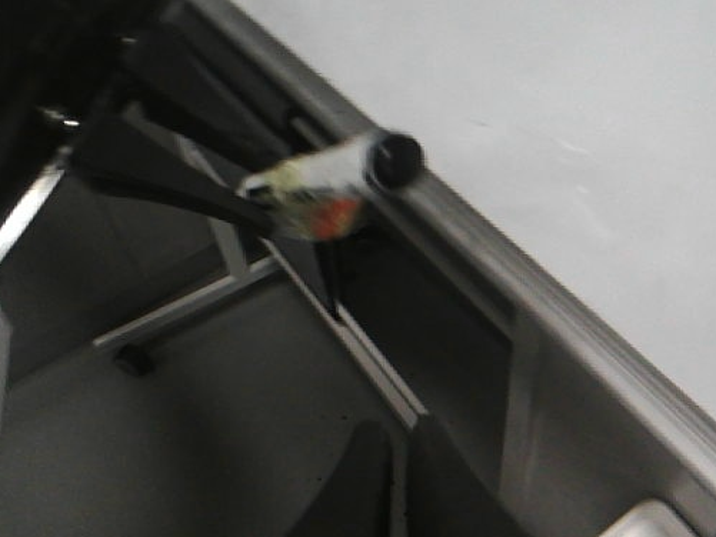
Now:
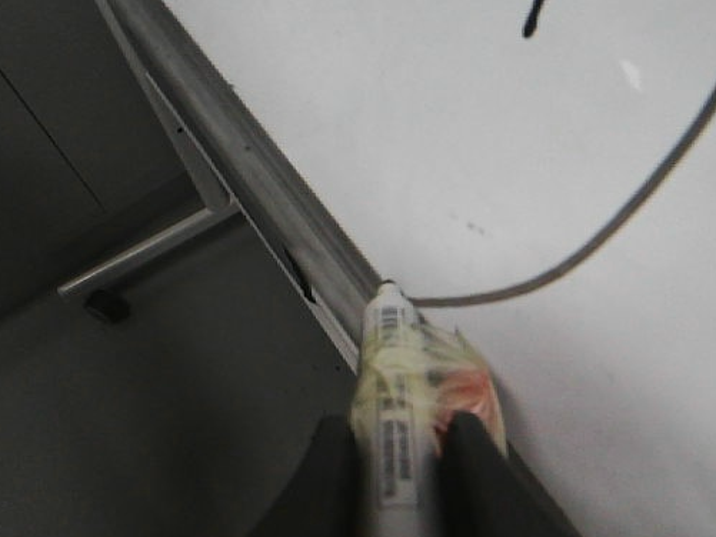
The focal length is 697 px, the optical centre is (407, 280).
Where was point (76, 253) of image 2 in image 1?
[111, 312]
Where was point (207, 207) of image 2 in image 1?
[231, 274]
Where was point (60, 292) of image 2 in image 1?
[95, 344]
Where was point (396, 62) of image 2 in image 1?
[434, 49]
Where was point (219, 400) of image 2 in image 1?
[234, 447]
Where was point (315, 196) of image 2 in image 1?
[381, 134]
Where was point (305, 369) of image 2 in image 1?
[314, 419]
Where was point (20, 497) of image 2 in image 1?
[42, 534]
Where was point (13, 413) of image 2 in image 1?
[41, 456]
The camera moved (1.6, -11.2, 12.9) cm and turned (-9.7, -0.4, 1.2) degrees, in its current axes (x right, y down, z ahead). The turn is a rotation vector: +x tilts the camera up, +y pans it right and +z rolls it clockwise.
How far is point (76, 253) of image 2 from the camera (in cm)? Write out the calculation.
Same point in image 1: (111, 312)
Lens distortion: small
Without the rotation = (111, 312) rotated by (9.7, 0.4, -1.2) degrees = (115, 200)
Shift in y = 200 - 253 = -53 px
Pixels from centre = 200 - 280 = -80 px
Depth = (focal length × move down - pixels from centre × move ahead) / shift = (697 × (-11.2) - (-80) × 12.9) / (-53) = (-7806.4 - (-1032)) / (-53) = -6774.4 / (-53) = 127.8 cm
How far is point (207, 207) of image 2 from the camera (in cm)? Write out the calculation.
Same point in image 1: (231, 274)
Lens distortion: small
Without the rotation = (231, 274) rotated by (9.7, 0.4, -1.2) degrees = (232, 159)
Shift in y = 159 - 207 = -48 px
Pixels from centre = 159 - 280 = -121 px
Depth = (focal length × move down - pixels from centre × move ahead) / shift = (697 × (-11.2) - (-121) × 12.9) / (-48) = (-7806.4 - (-1560.9)) / (-48) = -6245.5 / (-48) = 130.1 cm
